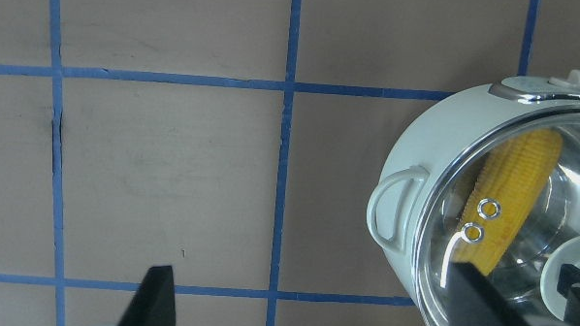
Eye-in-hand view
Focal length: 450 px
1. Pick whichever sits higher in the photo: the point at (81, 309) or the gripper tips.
the gripper tips
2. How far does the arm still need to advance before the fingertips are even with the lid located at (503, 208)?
23.0 cm
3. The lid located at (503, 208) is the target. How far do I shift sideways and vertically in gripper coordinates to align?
19.1 cm to the right, then 5.1 cm down
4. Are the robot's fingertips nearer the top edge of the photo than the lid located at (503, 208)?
no
